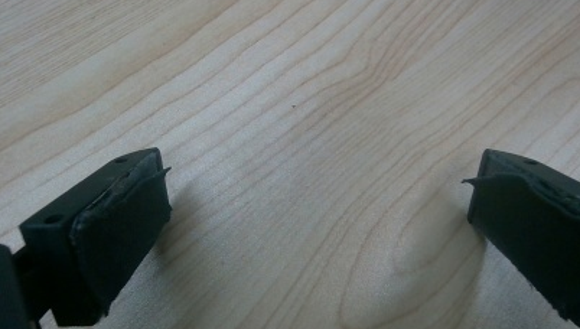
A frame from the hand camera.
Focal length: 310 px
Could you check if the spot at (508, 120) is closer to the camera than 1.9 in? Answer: Nope
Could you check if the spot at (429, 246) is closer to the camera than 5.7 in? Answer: Yep
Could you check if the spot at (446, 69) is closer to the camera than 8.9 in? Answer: Yep
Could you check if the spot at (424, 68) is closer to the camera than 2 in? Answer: Nope
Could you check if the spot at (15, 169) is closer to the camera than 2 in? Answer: Nope
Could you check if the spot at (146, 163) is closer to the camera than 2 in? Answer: Nope
